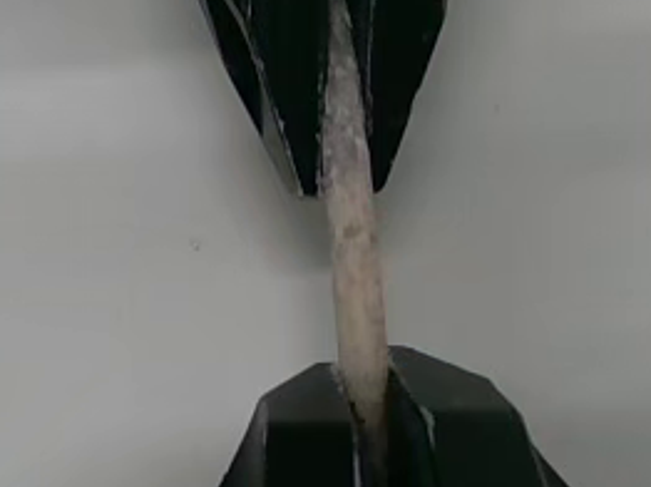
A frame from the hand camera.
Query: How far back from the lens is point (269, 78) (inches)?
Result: 3.6 in
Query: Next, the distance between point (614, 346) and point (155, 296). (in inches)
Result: 2.3 in
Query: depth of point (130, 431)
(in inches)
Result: 4.5 in
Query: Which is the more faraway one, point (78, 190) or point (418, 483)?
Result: point (78, 190)
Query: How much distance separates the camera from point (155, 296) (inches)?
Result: 4.7 in
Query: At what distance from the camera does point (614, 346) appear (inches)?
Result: 4.9 in
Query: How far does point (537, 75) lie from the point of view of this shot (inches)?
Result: 5.3 in
